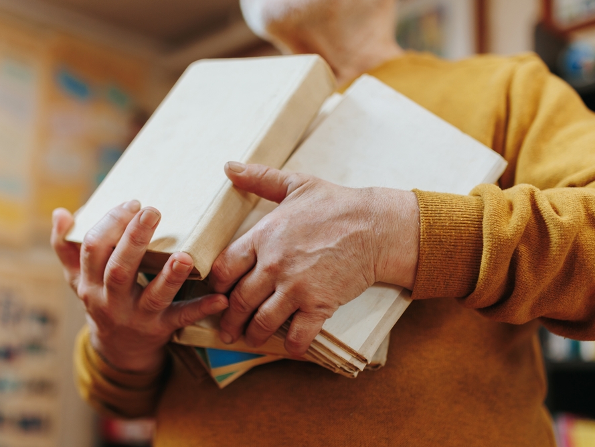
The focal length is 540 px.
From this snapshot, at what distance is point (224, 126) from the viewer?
2.13ft

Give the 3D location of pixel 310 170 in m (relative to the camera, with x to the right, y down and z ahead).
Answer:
(0.01, -0.06, 0.64)

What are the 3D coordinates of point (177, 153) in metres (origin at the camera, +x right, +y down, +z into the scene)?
(-0.15, -0.08, 0.66)

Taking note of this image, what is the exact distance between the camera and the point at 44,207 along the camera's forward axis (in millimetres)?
2523

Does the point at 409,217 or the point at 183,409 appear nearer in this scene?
the point at 409,217

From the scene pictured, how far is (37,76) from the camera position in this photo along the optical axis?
8.47ft

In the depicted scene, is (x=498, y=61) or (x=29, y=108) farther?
(x=29, y=108)

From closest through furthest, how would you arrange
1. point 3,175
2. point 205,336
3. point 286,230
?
point 286,230, point 205,336, point 3,175

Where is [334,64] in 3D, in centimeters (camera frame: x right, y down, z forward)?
(7, -29, 100)

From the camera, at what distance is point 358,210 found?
0.54 meters

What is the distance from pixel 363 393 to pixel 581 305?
0.26 meters

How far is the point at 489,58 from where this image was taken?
883 mm

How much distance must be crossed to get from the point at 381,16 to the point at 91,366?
790 mm

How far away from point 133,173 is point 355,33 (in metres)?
0.52

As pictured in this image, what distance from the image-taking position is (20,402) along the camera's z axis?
7.56 feet

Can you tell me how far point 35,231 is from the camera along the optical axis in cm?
250

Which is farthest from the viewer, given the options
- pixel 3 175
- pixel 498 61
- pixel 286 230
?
pixel 3 175

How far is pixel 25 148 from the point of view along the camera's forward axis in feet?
8.14

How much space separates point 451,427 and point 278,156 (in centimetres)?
38

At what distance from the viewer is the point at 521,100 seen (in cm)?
77

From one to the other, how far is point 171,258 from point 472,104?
51cm

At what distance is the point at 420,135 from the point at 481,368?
0.99 feet

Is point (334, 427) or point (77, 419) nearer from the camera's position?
point (334, 427)
